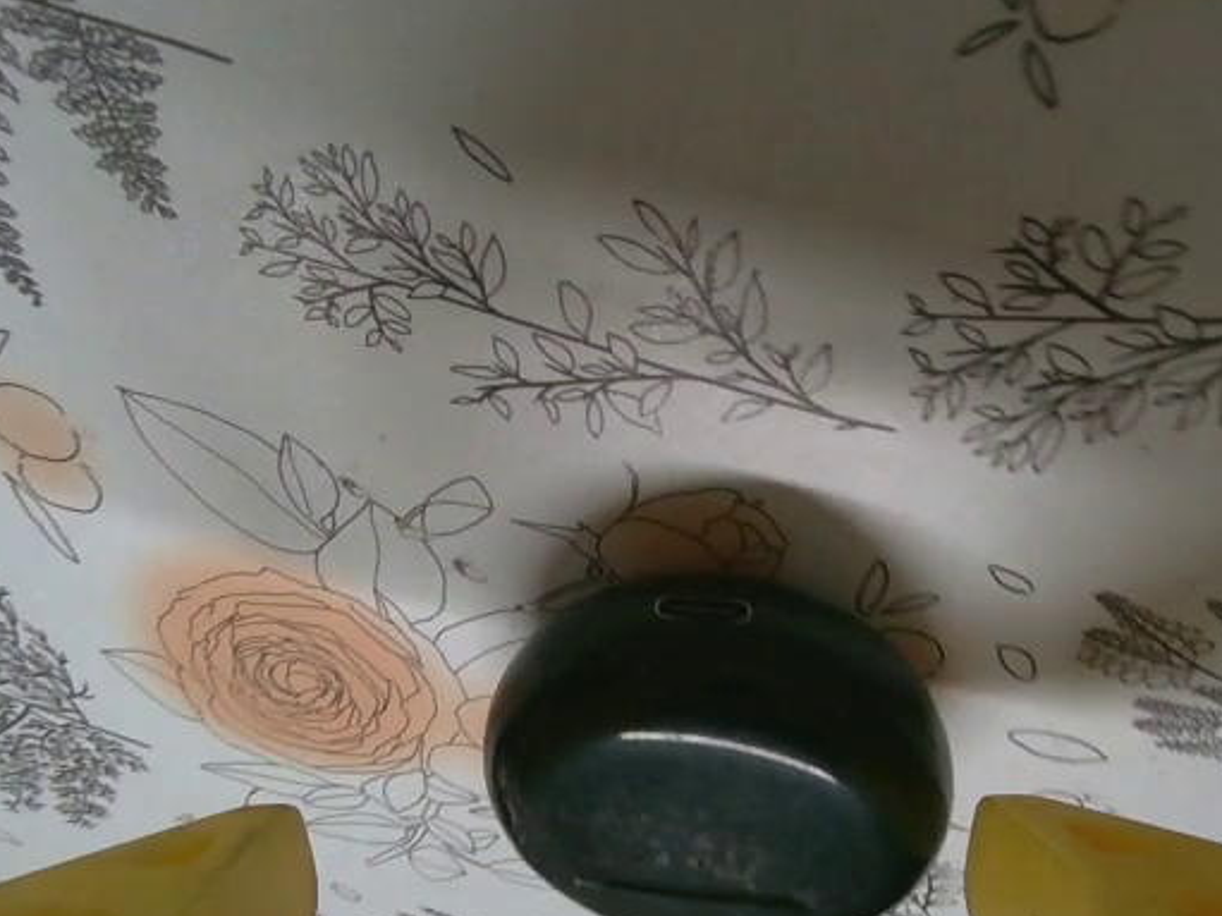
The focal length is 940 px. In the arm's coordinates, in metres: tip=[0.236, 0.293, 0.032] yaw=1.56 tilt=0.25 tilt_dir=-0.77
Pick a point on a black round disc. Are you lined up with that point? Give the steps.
Black round disc: at (718, 752)
Spot straight below the gripper: (640, 843)
Gap right in the image ≈ 0.007 m
Gap up in the image ≈ 0.015 m
Image right, in the arm's axes = (cos(yaw), sin(yaw)) = (cos(1.56), sin(1.56)) = (0.011, 1.000)
Image up, in the arm's axes = (-sin(yaw), cos(yaw)) = (-1.000, 0.011)
Move = gap right · image right + gap up · image up = 0.007 · (0.011, 1.000) + 0.015 · (-1.000, 0.011) = (-0.015, 0.007) m
New position = tip + move = (0.236, 0.293) + (-0.015, 0.007) = (0.221, 0.300) m
Length of the move = √((-0.015)² + 0.007²) = 0.017 m
Lined up (within 0.02 m)? 0.017 < 0.02, so yes
